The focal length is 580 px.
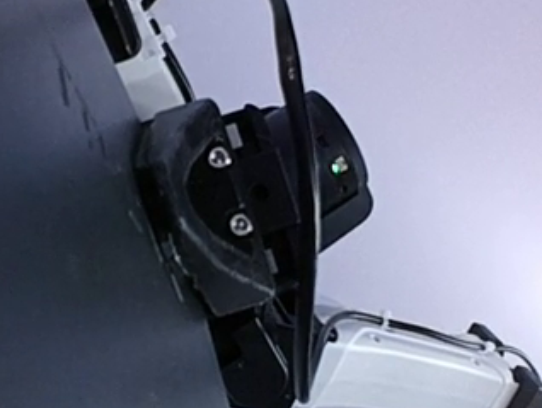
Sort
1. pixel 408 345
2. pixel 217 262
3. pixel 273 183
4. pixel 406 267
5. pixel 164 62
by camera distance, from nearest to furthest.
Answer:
pixel 217 262 → pixel 273 183 → pixel 164 62 → pixel 408 345 → pixel 406 267

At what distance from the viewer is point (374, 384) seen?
337mm

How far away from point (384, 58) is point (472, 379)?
1.760ft

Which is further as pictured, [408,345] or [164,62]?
[408,345]

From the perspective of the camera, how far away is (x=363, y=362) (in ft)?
1.072

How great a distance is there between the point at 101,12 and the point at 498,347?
366 millimetres

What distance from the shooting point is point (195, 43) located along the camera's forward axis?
0.801 m

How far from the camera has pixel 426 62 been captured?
0.800m

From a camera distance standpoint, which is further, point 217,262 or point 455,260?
point 455,260

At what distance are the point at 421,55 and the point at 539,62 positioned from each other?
0.188 meters

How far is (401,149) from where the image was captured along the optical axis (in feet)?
2.581

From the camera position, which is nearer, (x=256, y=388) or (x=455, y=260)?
(x=256, y=388)

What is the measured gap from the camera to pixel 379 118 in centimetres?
79.1

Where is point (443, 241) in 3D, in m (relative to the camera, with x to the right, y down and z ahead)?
(0.237, 0.048, 0.773)

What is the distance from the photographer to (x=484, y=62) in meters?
0.801

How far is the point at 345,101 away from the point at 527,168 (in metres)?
0.279

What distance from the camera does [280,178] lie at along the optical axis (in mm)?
192

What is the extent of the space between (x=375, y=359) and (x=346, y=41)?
57.2 cm

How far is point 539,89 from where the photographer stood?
79.7cm

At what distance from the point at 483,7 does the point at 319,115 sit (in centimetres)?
66.0

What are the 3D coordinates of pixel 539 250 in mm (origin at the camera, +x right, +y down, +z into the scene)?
(384, 58, 772)

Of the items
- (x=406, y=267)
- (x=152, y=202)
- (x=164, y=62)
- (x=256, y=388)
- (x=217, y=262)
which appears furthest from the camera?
(x=406, y=267)

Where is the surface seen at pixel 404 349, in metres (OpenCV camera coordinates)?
(0.083, 0.086, 0.341)
